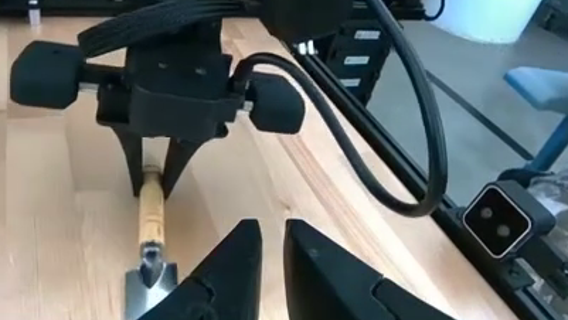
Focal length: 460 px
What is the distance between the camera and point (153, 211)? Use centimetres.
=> About 28.5 centimetres
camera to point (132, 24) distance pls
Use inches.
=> About 8.9 inches
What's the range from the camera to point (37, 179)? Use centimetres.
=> About 32.9 centimetres
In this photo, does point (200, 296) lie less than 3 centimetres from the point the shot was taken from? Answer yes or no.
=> No
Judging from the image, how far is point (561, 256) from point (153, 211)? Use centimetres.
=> About 28.4 centimetres
